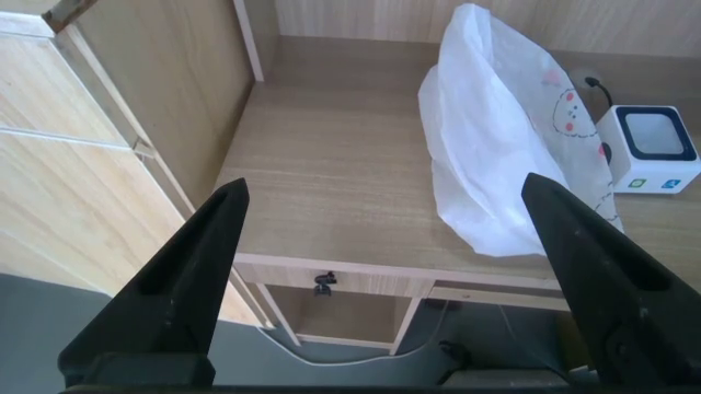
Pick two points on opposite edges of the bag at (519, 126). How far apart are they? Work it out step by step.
Physical span ~ 22.4 cm
Edges: (428, 145), (587, 112)
Apparent span = sqrt((587 - 428)**2 + (145 - 112)**2) = 162 px
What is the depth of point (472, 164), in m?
0.42
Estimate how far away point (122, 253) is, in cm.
67.4
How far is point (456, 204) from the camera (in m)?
0.42
